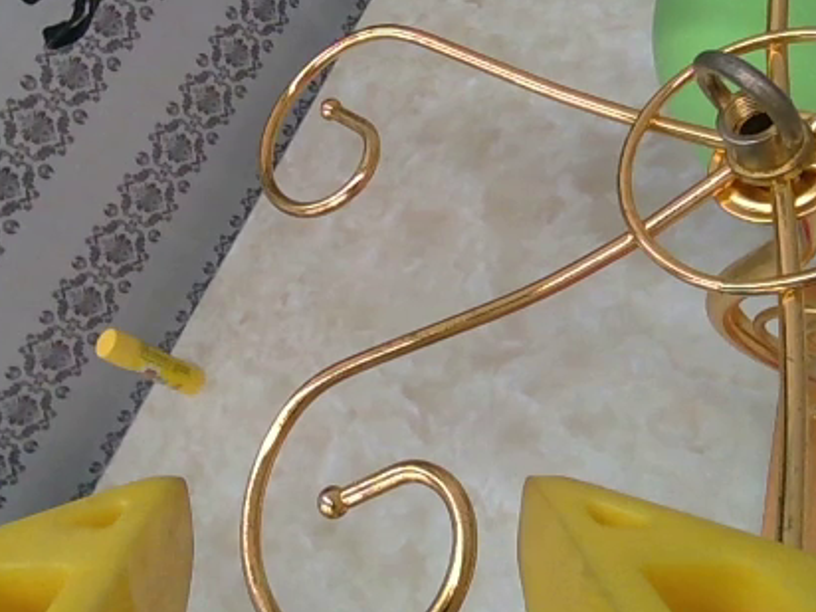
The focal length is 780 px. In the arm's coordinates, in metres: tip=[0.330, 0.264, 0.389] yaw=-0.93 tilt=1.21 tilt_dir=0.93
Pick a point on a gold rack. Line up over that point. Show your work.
Gold rack: at (751, 145)
Spot straight below the gripper: below the image
Error right in the image ≈ 0.053 m
Error up in the image ≈ 0.064 m
Image right, in the arm's axes = (cos(yaw), sin(yaw)) = (cos(-0.93), sin(-0.93)) = (0.598, -0.802)
Image up, in the arm's axes = (-sin(yaw), cos(yaw)) = (0.802, 0.598)
Move = error right · image right + error up · image up = 0.053 · (0.598, -0.802) + 0.064 · (0.802, 0.598) = (0.083, -0.004) m
Target = tip + move = (0.330, 0.264) + (0.083, -0.004) = (0.413, 0.260) m
Length of the move = √(0.083² + (-0.004)²) = 0.083 m
Lined up before moving (within 0.02 m)? 0.083 ≥ 0.02, so no
